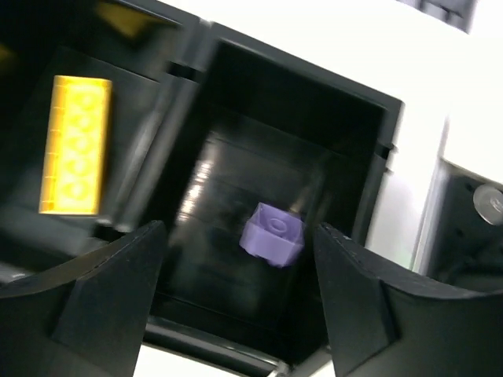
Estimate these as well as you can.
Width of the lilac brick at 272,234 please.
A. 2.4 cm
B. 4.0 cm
B
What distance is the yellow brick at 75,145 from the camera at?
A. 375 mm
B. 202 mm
B
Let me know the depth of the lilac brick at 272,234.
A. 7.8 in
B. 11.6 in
A
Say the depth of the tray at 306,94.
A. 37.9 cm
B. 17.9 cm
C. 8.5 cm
B
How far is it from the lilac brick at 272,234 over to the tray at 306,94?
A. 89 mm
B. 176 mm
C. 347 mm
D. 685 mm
A
